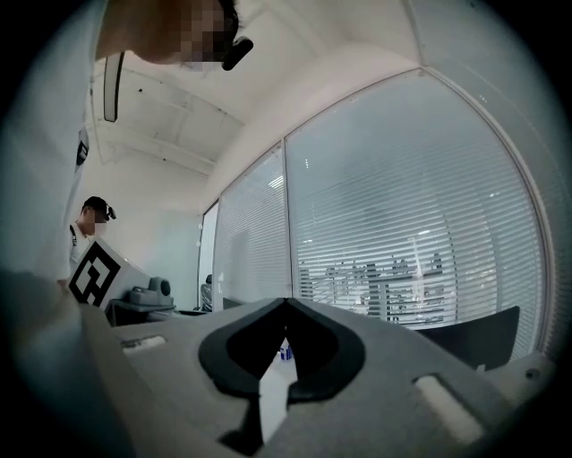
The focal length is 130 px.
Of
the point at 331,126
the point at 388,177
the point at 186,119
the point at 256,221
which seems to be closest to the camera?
the point at 388,177

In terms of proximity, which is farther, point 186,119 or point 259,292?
point 186,119

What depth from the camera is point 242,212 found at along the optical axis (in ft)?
3.928

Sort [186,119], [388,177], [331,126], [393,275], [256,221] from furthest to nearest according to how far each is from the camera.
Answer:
[186,119]
[256,221]
[331,126]
[388,177]
[393,275]

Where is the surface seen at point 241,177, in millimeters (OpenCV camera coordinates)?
(-484, -552, 1374)

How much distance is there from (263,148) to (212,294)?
5.447ft

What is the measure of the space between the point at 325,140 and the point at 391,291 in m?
0.846

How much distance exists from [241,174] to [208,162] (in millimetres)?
1576

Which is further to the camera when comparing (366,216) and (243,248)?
(243,248)

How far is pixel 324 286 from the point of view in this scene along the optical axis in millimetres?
584

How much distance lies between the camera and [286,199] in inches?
33.29

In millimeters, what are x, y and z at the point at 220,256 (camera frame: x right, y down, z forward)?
(-693, 294, 1341)

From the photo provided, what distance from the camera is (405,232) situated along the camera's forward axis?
0.397 m

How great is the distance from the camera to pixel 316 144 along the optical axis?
761 mm

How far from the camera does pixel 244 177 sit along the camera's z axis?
1304mm

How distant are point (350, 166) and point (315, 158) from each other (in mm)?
241

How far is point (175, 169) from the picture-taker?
81.84 inches

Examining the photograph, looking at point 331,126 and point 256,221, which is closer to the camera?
point 331,126

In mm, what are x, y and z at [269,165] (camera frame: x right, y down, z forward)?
(-134, -527, 1056)

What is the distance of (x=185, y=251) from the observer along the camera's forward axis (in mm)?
1923

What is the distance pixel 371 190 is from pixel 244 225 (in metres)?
0.956

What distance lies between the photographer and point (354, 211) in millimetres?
549

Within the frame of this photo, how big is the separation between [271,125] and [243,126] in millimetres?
958
